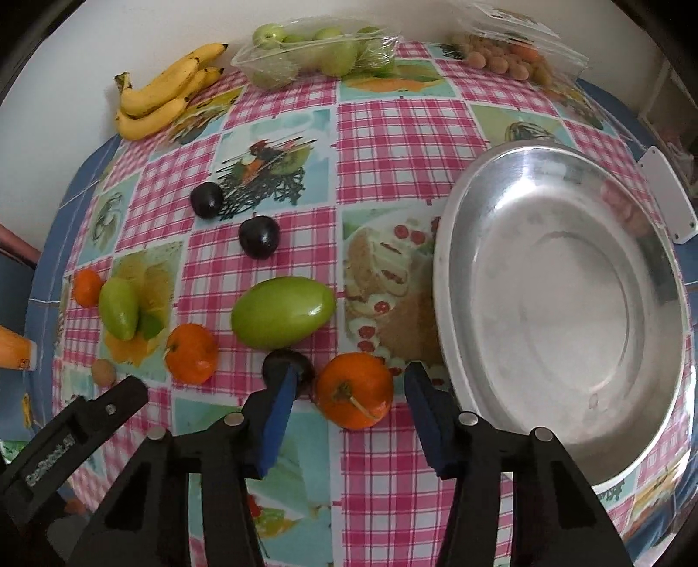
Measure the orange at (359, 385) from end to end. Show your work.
Real size ≈ 3.6 cm
Edge pixels: (331, 420), (380, 360)
Size in pixels = √((380 - 331)² + (420 - 360)²) = 77 px
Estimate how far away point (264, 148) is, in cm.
20.3
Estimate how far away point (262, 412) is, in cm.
8.1
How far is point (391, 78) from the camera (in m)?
0.210
